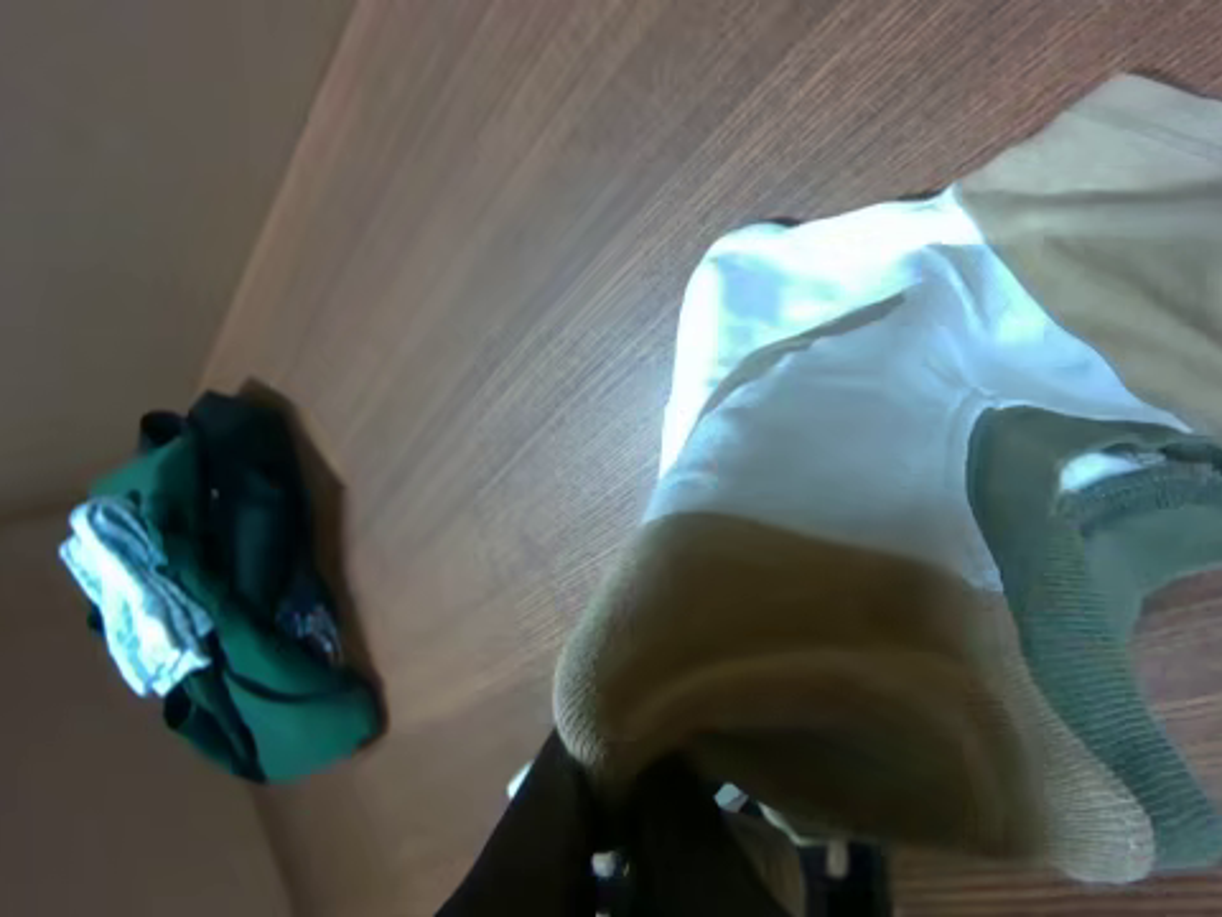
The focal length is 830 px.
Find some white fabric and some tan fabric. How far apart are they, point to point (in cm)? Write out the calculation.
White fabric: at (159, 625), depth ~ 57.9 cm
Tan fabric: at (1172, 212), depth ~ 20.4 cm
Offset in the image plane ~ 50.0 cm
Depth offset = 57.9 - 20.4 = 37.5 cm
Distance = sqrt(offset in the image plane**2 + depth offset**2) = sqrt(50.0**2 + 37.5**2) = 62.5 cm
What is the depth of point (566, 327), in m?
0.389
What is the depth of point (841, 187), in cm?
27.7
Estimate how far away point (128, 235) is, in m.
0.558
